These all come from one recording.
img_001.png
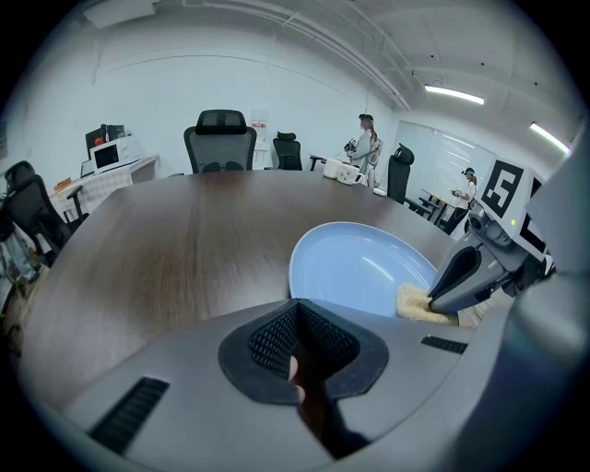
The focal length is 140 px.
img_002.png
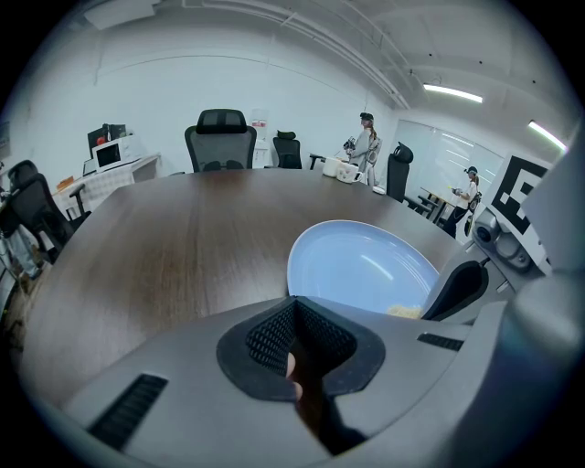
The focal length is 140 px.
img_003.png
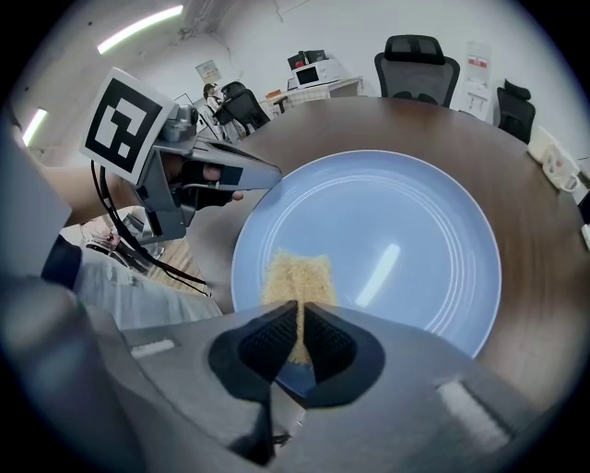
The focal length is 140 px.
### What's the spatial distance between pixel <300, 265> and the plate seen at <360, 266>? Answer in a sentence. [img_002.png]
The real-world distance between pixel <300, 265> and the plate seen at <360, 266> is approximately 0.101 m.

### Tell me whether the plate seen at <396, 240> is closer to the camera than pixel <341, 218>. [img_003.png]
yes

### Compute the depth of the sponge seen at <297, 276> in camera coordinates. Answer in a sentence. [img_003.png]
Looking through the camera, the sponge seen at <297, 276> is about 0.128 m away.

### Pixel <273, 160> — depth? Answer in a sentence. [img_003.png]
Relative to the camera, pixel <273, 160> sits at a depth of 0.297 m.

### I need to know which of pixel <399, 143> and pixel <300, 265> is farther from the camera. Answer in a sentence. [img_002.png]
Out of pixel <399, 143> and pixel <300, 265>, the one further from the camera is pixel <399, 143>.

